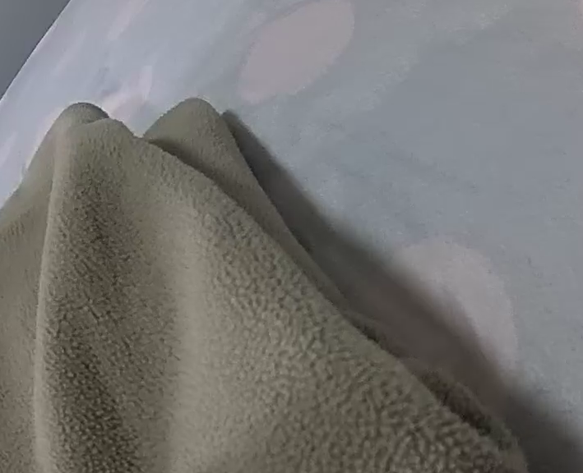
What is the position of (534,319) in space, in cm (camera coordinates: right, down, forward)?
(5.8, 1.8, 13.7)

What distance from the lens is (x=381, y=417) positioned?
0.10 m

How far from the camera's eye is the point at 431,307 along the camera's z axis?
161 millimetres

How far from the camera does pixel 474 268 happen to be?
15.6 centimetres

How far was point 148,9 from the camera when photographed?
46.8cm

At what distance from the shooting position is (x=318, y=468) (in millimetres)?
105

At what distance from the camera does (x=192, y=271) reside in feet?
0.50

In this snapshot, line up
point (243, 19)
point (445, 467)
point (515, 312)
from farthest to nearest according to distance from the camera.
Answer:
point (243, 19) > point (515, 312) > point (445, 467)

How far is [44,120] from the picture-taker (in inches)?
20.98

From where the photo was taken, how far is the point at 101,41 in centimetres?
52.4

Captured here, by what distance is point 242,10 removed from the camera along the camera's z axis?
1.075ft

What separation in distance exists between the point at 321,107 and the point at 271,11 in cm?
9.7

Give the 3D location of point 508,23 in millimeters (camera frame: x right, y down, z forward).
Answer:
(72, -76, 193)

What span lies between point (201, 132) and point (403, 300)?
0.408ft

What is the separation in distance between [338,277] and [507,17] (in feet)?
0.36

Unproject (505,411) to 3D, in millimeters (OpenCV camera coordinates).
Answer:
(50, 39, 133)

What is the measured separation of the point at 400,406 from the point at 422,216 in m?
0.08

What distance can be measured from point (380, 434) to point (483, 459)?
0.02 meters

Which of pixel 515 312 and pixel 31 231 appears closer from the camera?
pixel 515 312

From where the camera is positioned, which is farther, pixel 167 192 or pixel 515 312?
pixel 167 192

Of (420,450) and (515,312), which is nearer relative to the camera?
(420,450)

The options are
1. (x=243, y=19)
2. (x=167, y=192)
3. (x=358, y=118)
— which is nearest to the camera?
(x=167, y=192)

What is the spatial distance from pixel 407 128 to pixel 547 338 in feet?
0.30
